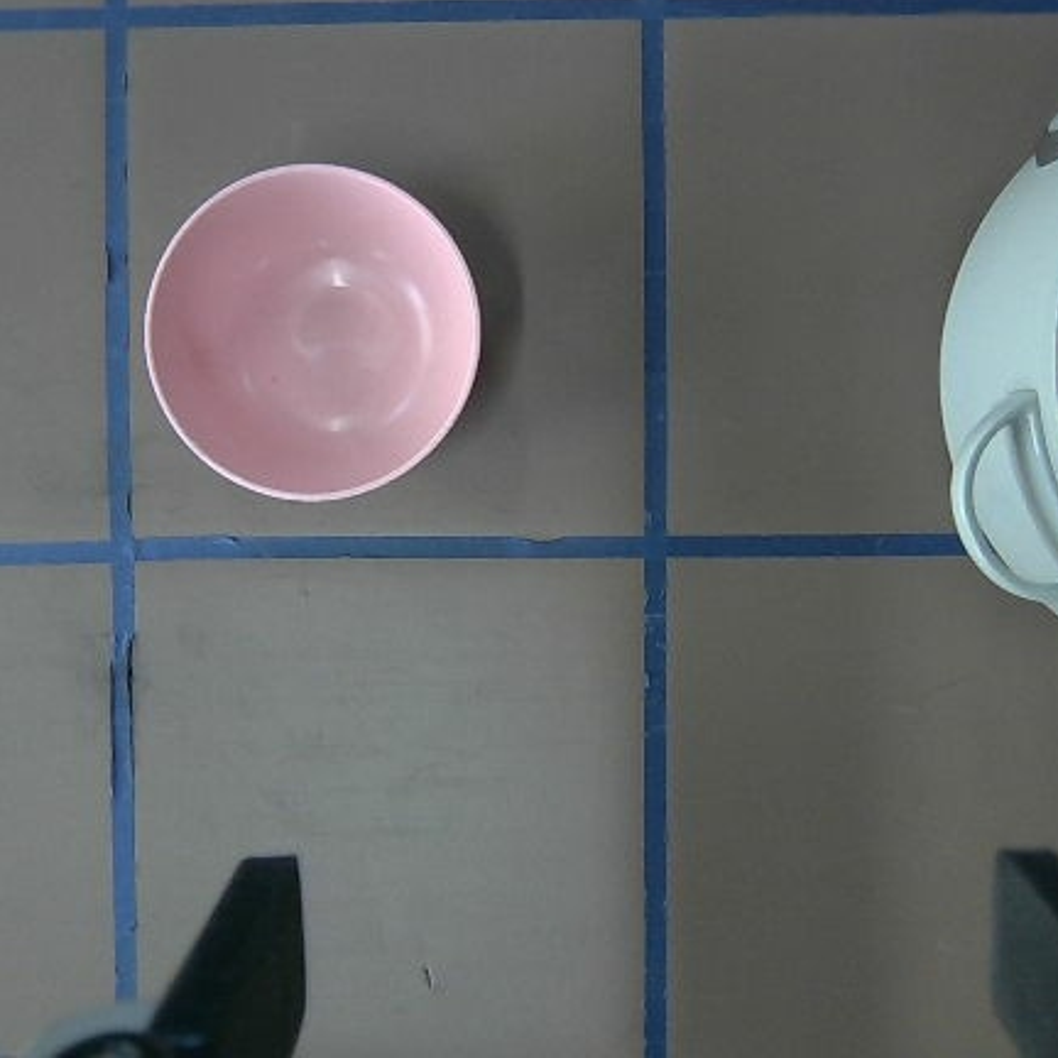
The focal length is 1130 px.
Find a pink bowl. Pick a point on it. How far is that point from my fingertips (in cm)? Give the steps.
Where the fingertips would meet: pixel (640, 880), depth: about 16.0 cm
Pink bowl: pixel (314, 317), depth: about 50.1 cm
Forward = object depth - fingertip depth = 50.1 - 16.0 = 34.1 cm
Right of the fingertips: about -11.9 cm
Down from the fingertips: about -12.5 cm
Total distance = sqrt(forward^2 + right^2 + down^2) = sqrt(34.1^2 + (-11.9)^2 + (-12.5)^2) = 38.2 cm
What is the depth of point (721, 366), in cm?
50.2
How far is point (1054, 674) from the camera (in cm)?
50.0
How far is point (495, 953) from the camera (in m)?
0.510
